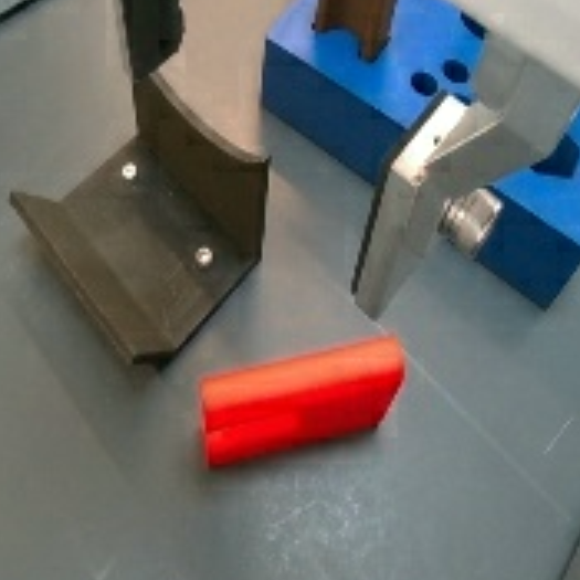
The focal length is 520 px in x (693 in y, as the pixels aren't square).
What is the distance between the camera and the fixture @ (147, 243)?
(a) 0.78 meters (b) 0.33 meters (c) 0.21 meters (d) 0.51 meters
(b) 0.33 meters
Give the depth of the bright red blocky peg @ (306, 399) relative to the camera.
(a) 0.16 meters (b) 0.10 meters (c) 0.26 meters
(c) 0.26 meters
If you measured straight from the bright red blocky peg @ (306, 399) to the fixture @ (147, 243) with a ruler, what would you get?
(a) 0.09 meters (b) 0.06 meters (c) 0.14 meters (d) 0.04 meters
(c) 0.14 meters
